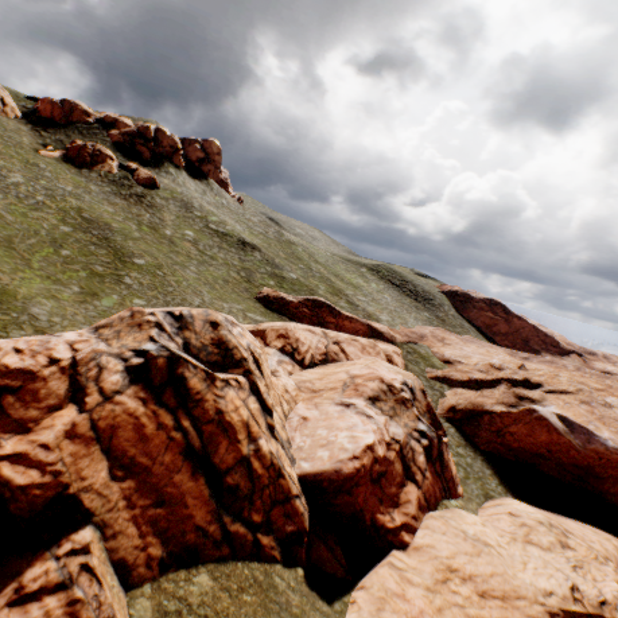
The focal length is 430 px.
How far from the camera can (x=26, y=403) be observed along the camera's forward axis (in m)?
16.3

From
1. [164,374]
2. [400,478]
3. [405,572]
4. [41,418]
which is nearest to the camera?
[41,418]

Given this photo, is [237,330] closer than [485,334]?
Yes

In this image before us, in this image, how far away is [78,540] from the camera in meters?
14.7

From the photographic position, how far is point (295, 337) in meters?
36.2

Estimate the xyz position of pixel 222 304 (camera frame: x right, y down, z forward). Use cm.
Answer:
(-820, -46, 4028)

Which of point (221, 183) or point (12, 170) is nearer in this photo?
point (12, 170)

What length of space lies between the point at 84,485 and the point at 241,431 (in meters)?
7.07

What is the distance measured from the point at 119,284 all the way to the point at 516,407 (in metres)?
36.5

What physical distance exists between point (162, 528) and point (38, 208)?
33.9 metres

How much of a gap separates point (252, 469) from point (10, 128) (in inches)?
2186

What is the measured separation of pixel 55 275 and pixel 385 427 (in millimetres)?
25491

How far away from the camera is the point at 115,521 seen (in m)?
15.9

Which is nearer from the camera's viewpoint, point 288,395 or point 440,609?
point 440,609

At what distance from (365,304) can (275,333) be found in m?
28.3

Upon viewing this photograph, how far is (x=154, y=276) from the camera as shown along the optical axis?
37657 millimetres

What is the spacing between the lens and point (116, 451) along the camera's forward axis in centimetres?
1679

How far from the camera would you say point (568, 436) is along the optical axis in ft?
124

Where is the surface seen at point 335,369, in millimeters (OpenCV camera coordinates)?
(2051, 4728, 34721)

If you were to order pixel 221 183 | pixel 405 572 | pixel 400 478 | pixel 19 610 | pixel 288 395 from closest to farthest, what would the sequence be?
pixel 19 610
pixel 405 572
pixel 400 478
pixel 288 395
pixel 221 183

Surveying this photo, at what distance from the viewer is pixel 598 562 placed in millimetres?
26507

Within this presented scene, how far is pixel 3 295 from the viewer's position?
2550 cm

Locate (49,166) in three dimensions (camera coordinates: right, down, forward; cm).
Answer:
(-3052, -1677, 4827)
